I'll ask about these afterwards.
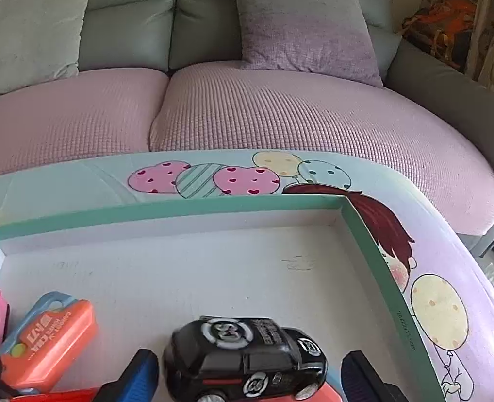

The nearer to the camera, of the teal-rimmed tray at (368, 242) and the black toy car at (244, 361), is the black toy car.
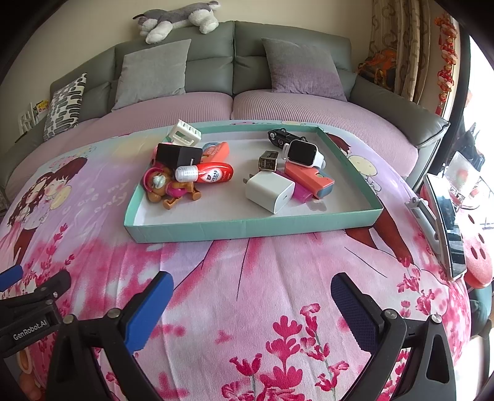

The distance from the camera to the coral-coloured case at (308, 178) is 22.9 cm.
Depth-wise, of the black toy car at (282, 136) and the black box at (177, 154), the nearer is the black box.
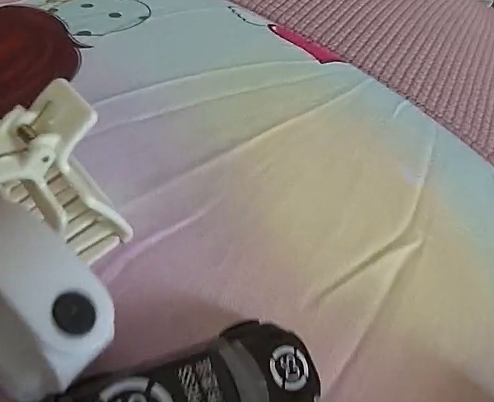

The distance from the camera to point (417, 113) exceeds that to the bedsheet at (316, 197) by 7.5 cm.
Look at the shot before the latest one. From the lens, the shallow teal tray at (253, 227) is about 17.9 cm away.
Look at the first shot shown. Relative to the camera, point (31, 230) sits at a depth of 18.3 cm.
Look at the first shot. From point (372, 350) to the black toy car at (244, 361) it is 10.6 cm.
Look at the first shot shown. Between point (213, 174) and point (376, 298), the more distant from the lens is point (213, 174).
